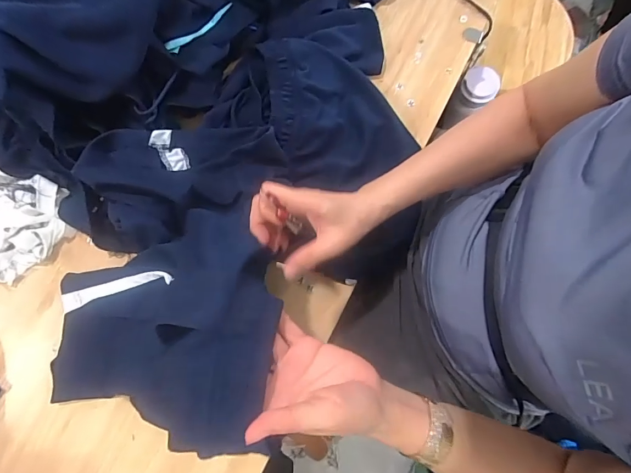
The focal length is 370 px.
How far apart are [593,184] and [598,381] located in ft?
0.41

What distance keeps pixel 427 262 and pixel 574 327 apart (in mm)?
221

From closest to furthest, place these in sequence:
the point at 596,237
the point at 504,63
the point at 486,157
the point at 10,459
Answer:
the point at 596,237 → the point at 486,157 → the point at 10,459 → the point at 504,63

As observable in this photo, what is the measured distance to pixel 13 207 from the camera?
0.47m

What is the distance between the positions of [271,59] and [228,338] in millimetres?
374

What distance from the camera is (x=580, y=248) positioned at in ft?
0.77

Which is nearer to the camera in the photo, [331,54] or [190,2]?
[190,2]

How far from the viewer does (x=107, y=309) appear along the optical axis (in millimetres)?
458

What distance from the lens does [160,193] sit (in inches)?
17.58

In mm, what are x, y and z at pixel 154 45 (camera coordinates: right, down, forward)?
(-192, -228, 440)

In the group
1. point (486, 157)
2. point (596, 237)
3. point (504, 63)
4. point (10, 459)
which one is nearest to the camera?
point (596, 237)

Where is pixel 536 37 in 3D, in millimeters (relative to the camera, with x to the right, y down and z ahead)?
(463, -417, 773)

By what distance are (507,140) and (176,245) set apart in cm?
38.2

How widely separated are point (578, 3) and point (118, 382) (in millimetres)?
1870

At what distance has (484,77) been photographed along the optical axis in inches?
24.88

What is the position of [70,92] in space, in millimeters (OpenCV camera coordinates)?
(-283, -166, 426)

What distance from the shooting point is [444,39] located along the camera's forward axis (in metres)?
0.56

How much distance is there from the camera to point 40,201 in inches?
18.97

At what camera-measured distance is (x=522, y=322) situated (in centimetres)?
25.7

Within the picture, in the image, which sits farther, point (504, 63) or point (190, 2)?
point (504, 63)

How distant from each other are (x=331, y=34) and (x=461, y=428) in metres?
0.51

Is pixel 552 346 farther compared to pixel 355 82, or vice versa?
pixel 355 82

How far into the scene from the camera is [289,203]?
0.34 meters
